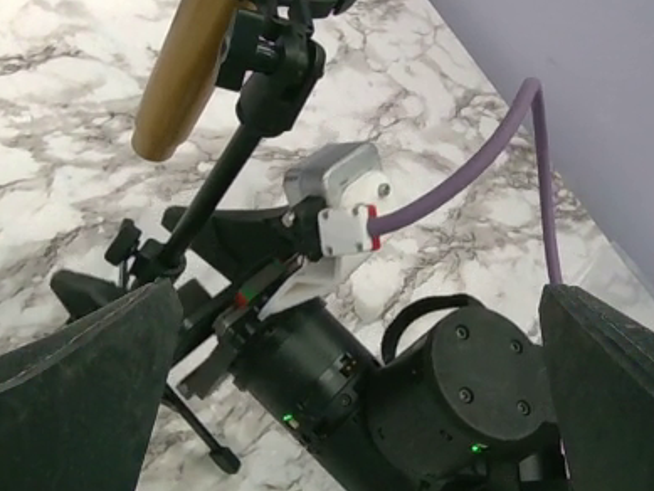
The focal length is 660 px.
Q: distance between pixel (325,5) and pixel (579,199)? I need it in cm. around 71.7cm
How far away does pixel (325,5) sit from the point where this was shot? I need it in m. around 0.255m
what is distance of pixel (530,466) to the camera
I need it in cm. around 30.7cm
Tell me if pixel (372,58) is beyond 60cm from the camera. yes
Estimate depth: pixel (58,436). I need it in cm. around 10.1cm
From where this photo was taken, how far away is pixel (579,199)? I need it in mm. around 880mm
